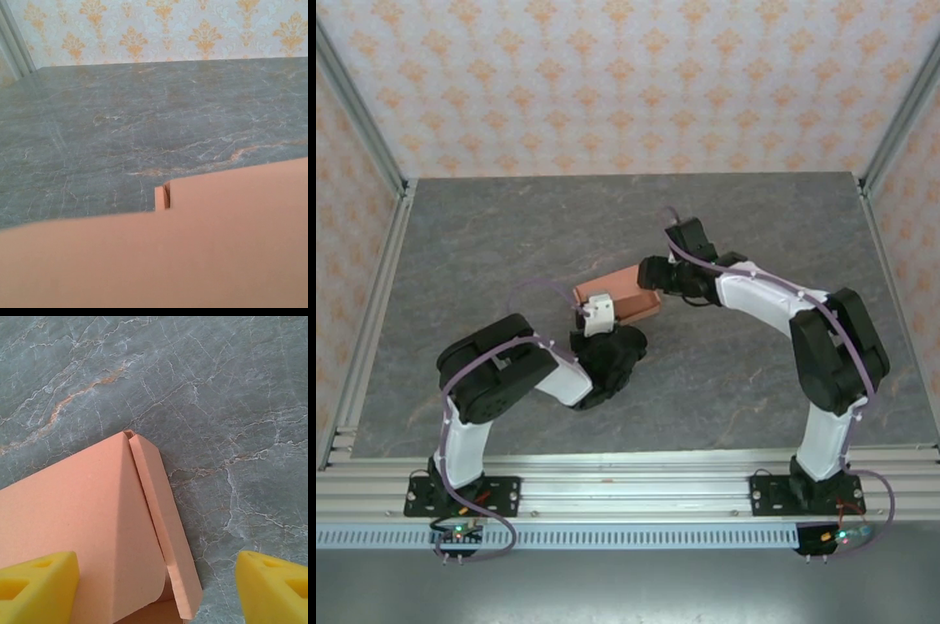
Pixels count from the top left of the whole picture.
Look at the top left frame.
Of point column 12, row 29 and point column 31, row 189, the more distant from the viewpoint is point column 12, row 29.
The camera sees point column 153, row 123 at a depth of 11.7 in.
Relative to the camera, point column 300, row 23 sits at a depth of 14.9 in.
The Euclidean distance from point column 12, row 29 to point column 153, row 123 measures 18.5 in.
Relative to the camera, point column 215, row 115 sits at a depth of 11.4 in.
